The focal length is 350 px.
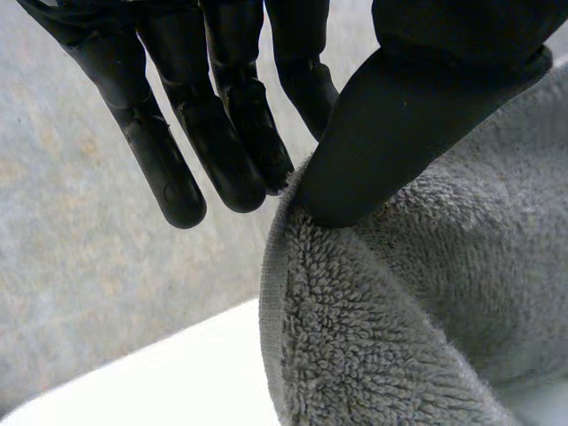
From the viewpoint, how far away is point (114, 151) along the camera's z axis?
65.6 cm

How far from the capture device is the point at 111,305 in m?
0.687

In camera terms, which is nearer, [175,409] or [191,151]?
[175,409]

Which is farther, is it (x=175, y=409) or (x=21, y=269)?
(x=21, y=269)

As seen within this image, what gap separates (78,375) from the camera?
26.85 inches

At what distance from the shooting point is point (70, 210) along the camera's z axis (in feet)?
2.108

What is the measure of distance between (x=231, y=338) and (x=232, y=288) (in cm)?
13.4

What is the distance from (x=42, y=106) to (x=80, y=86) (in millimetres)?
72

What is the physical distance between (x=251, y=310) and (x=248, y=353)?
6.45 inches

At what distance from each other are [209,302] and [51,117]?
0.463 metres

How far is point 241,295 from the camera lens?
77.8 cm

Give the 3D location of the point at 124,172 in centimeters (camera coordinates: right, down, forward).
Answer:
(-30.8, -8.3, 66.6)

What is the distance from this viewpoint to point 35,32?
59.1 centimetres

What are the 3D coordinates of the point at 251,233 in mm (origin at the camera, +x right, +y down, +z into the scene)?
(-73, 39, 769)

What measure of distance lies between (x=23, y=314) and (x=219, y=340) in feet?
1.193

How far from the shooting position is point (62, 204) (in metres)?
0.637

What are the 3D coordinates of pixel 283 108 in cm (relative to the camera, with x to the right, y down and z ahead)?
(-0.3, -23.5, 76.1)

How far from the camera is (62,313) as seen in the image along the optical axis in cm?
66.0

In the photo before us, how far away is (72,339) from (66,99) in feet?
1.482

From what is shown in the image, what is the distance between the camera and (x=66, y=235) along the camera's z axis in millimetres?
645
